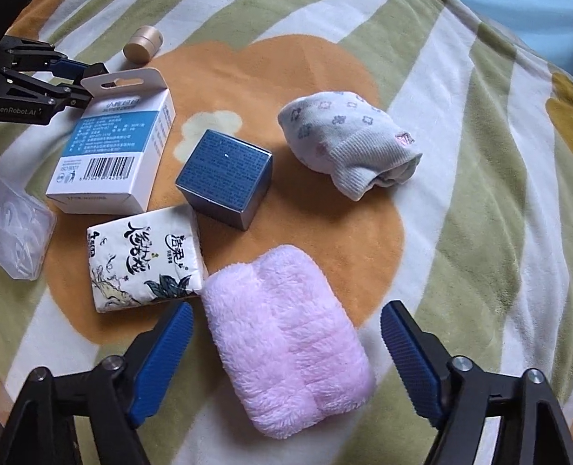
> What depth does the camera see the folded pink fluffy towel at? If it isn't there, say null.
approximately 9.6 cm
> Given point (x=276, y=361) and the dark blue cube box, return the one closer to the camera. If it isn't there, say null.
point (x=276, y=361)
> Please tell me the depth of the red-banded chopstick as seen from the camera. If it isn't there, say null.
null
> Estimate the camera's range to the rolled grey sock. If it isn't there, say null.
approximately 13.6 cm
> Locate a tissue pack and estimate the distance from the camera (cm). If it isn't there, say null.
(x=145, y=263), 12.5 cm
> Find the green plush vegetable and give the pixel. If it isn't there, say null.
null
